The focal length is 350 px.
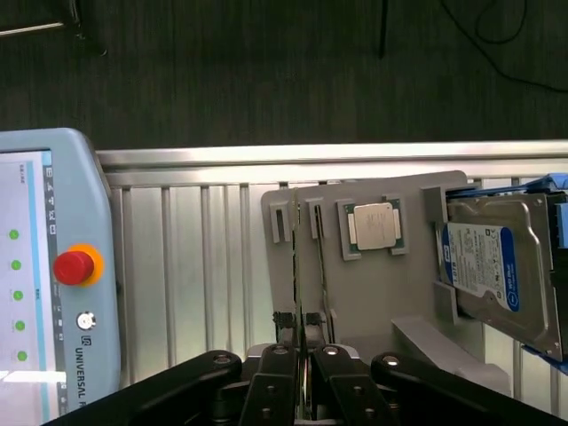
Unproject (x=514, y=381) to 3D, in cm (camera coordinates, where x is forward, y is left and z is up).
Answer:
(36.3, -24.2, -17.2)

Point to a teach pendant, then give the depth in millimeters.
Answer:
(54, 275), 288 millimeters

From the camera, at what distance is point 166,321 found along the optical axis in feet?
1.16

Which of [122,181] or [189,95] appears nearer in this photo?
[122,181]

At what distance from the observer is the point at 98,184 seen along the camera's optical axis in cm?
31.1

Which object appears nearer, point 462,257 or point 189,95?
point 462,257

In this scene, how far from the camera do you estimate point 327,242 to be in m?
0.35

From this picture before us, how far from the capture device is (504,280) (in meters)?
0.24

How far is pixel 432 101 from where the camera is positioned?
47.40 inches

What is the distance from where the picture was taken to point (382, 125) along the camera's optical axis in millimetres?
1196

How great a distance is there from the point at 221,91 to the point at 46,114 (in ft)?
1.96

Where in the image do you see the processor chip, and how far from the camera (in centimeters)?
[373,227], 33.5 centimeters

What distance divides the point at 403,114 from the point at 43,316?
1174mm

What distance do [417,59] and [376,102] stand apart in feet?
0.69

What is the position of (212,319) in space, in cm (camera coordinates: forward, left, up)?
(35.3, 7.2, -10.3)

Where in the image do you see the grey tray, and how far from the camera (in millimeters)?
(373,302), 349 millimeters

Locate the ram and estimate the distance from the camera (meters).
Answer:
(323, 273), 0.344 meters

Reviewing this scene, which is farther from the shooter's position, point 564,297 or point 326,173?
point 326,173

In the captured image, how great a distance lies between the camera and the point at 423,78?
1205 millimetres

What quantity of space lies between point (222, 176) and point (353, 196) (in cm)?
13.3

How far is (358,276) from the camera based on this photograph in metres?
0.35
